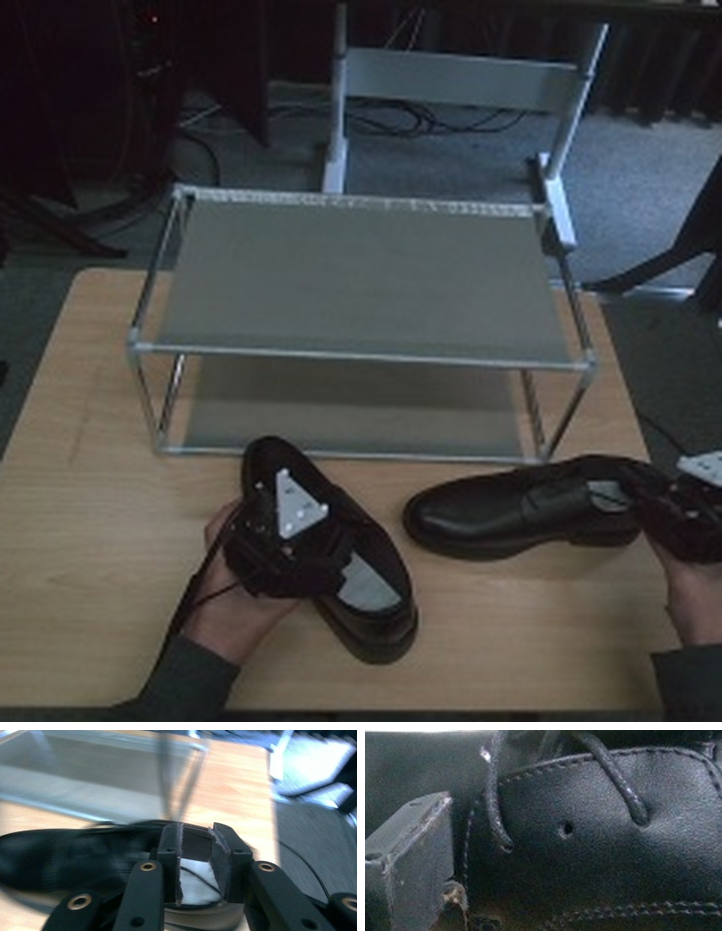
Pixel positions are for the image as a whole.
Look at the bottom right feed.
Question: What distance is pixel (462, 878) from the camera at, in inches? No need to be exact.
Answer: about 4 in

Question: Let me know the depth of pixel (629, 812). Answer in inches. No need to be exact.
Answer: about 3 in

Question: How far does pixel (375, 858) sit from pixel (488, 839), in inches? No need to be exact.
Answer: about 1 in

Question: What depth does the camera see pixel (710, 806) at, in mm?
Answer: about 71 mm

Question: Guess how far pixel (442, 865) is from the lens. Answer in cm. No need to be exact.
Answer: about 9 cm

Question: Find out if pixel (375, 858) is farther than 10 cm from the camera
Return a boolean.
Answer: false

